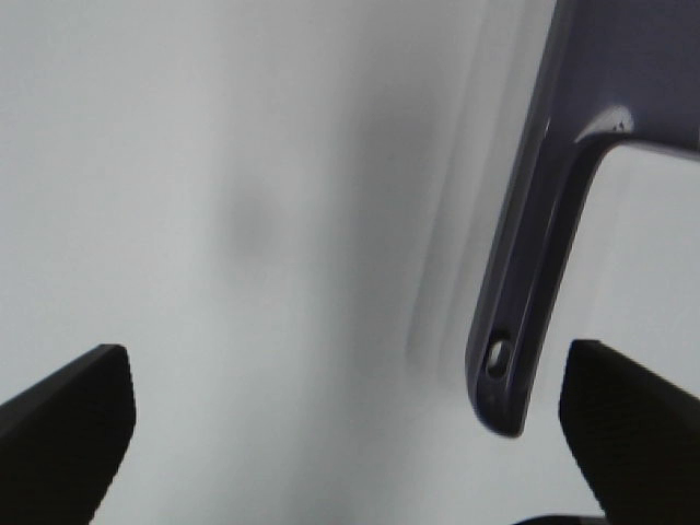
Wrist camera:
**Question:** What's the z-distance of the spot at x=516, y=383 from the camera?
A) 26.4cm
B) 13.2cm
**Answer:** A

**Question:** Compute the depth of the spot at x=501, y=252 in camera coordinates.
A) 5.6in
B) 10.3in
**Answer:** B

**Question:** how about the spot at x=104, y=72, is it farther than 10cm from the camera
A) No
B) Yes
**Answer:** B

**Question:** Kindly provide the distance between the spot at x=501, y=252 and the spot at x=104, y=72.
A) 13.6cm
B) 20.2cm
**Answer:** B

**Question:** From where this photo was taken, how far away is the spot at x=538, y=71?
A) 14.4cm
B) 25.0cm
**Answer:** B

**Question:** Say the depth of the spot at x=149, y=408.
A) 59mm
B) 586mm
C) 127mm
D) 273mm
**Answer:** D

